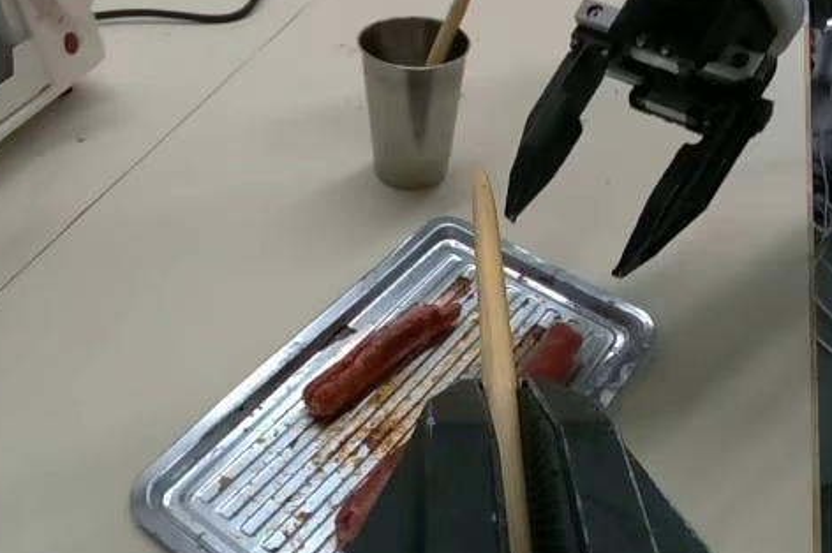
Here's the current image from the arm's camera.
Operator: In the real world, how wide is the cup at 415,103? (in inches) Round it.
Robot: My estimate is 2 inches.
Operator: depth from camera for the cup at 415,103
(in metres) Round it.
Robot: 0.39 metres from the camera.
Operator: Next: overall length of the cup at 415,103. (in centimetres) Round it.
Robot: About 10 centimetres.
